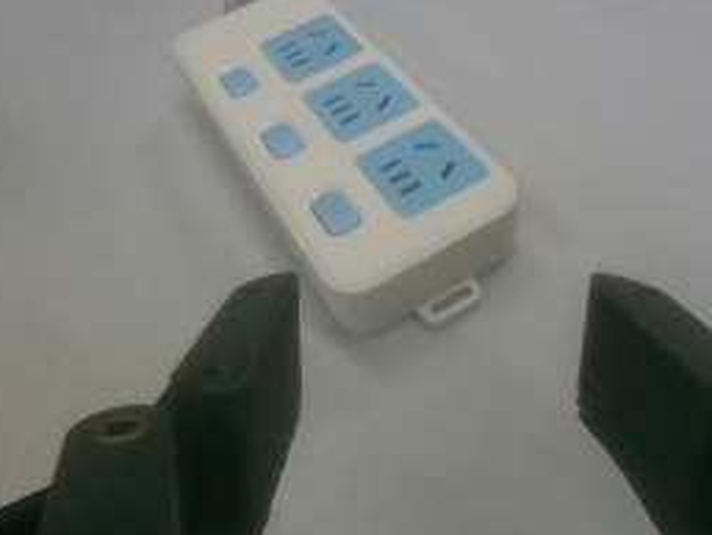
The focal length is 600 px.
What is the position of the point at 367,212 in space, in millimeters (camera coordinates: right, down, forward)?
(4, -18, 195)

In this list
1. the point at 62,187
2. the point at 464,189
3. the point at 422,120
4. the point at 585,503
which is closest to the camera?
the point at 585,503

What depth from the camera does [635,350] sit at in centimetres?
8.0

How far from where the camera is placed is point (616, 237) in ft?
0.689

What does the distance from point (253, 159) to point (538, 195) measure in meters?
0.107

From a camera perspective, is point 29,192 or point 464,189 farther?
point 29,192

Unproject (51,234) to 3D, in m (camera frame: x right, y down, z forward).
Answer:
(-0.124, -0.014, 0.253)

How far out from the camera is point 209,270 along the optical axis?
23.0cm

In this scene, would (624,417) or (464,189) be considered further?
(464,189)

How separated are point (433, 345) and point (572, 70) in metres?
0.148

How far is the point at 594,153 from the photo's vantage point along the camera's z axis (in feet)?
0.766

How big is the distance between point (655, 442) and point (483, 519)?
10.1 centimetres

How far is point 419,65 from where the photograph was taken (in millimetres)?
280

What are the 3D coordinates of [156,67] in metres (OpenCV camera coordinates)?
(-0.099, -0.100, 0.307)

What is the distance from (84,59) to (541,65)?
0.757 feet

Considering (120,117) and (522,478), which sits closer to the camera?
(522,478)

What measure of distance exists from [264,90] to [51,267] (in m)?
0.109

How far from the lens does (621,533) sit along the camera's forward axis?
6.18 inches

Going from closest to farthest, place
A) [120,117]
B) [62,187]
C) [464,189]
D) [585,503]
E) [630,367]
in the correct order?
[630,367] → [585,503] → [464,189] → [62,187] → [120,117]

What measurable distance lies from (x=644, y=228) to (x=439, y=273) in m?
0.081

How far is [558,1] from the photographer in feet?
0.960

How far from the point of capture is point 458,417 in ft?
0.599

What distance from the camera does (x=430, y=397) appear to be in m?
0.187
